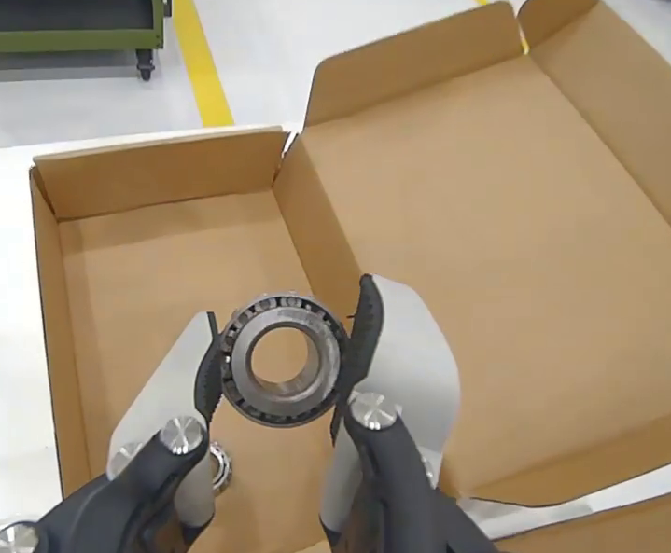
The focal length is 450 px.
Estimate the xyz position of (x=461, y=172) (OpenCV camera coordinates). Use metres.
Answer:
(0.092, -0.078, 0.355)

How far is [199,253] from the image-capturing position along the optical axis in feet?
1.218

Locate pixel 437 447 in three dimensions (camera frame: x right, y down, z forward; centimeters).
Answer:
(2.0, 3.4, 8.9)

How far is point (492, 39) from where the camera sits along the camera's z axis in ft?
1.268

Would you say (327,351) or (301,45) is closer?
(327,351)

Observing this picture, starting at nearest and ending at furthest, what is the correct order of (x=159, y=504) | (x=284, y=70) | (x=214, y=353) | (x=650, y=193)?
(x=159, y=504) < (x=214, y=353) < (x=650, y=193) < (x=284, y=70)

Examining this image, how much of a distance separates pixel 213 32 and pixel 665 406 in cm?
163.6

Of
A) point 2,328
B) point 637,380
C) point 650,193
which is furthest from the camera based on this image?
point 650,193

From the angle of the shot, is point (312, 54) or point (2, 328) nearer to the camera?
point (2, 328)

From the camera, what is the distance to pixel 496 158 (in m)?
0.357

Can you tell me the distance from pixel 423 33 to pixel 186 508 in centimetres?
38.1

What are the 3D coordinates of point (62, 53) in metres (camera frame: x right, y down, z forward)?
(-0.847, -0.702, 1.302)

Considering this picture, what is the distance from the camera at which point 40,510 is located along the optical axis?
0.808 ft

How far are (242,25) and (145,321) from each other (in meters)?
1.529

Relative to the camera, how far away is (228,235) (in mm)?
387

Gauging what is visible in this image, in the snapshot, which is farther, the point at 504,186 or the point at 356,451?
the point at 504,186

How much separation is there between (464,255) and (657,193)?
137 millimetres

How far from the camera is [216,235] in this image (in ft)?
1.262

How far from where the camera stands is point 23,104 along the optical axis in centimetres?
116.0

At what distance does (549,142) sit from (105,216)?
361 mm

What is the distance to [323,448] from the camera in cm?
31.0

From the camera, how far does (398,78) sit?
382 millimetres

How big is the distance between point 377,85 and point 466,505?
0.314m
